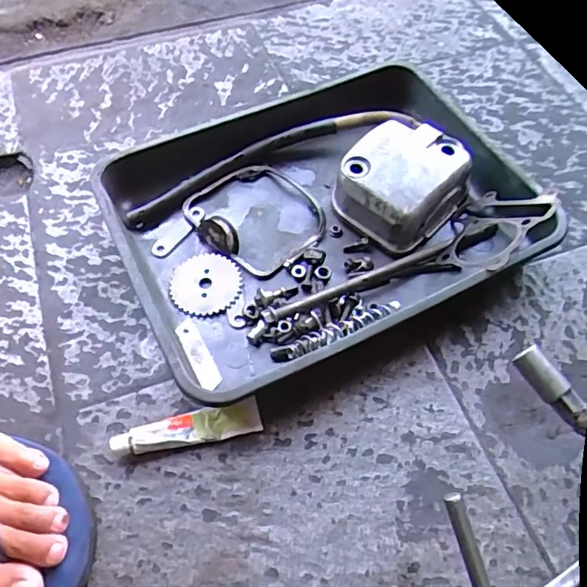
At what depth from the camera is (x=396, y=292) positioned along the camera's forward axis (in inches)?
19.93

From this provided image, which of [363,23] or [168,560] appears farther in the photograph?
[363,23]

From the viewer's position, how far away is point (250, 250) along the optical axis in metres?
0.514

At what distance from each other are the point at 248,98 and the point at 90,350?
334 millimetres

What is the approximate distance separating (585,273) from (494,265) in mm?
120

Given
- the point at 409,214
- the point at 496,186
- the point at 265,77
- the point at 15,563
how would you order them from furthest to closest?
the point at 265,77 > the point at 496,186 > the point at 409,214 > the point at 15,563

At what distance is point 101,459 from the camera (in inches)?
16.54

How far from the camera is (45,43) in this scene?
0.775 meters

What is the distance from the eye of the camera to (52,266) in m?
0.513

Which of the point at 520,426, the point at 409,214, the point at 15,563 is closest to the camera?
the point at 15,563

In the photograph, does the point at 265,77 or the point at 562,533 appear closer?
the point at 562,533

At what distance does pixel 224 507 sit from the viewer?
0.400 meters

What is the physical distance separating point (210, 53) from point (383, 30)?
224mm

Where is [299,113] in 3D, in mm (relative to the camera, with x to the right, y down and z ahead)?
(6, -184, 567)

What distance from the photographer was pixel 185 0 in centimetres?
83.7

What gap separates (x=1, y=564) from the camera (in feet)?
1.152

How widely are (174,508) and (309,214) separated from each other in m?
0.290

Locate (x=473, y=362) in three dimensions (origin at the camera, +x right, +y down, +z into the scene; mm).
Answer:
(149, 57, 459)

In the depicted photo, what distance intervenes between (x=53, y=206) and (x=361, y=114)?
0.322 meters

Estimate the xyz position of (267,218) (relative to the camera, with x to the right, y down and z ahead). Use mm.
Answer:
(-25, -73, 537)

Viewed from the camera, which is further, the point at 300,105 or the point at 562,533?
the point at 300,105

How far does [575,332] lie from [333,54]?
0.438 m

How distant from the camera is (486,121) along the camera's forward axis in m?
0.617
